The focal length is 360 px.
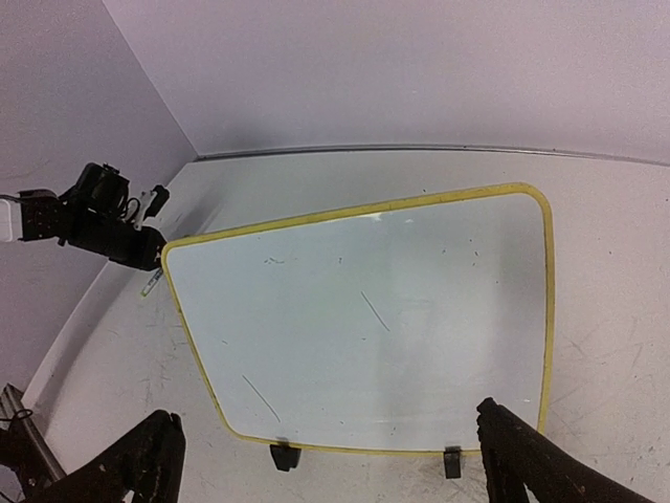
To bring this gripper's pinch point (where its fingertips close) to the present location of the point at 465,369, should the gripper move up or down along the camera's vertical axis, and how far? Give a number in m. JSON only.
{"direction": "down", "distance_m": 0.031}

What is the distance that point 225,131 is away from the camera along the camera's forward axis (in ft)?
2.631

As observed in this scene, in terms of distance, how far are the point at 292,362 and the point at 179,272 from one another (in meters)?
0.120

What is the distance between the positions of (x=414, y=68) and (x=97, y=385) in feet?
2.329

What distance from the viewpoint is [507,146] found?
530 millimetres

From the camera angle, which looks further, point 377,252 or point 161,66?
point 161,66

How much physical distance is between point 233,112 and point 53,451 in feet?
2.477

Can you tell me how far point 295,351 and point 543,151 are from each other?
19.52 inches

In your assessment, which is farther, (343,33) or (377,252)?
(343,33)

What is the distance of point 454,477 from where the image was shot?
0.248 meters

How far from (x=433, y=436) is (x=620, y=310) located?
0.240 m

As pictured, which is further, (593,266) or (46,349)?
(46,349)

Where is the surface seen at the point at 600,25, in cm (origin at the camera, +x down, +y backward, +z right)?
(-29.2, -30.8, 35.3)

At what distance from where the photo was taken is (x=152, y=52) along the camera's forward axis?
0.671 meters

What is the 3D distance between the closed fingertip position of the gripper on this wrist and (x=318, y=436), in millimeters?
230

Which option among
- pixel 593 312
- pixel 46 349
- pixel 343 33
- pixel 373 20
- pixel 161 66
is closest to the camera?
pixel 593 312

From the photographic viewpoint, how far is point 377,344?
0.247 meters

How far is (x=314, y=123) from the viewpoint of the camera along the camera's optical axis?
67.7 centimetres

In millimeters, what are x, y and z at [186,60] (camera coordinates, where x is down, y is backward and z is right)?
(-411, -661, -301)

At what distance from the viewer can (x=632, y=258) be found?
1.033 feet

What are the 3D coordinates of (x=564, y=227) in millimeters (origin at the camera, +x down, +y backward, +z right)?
(-29, -379, 293)

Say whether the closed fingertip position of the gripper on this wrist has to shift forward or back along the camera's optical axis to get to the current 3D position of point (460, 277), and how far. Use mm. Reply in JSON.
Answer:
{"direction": "forward", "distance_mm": 120}

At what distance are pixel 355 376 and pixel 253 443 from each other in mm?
171

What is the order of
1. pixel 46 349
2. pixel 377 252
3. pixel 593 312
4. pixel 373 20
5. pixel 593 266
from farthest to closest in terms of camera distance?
pixel 46 349
pixel 373 20
pixel 593 266
pixel 593 312
pixel 377 252

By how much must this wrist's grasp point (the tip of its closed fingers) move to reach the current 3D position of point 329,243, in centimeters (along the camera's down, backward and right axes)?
(-5.6, -14.2, -0.1)

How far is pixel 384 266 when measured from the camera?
0.749 ft

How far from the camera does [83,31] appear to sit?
1.856 ft
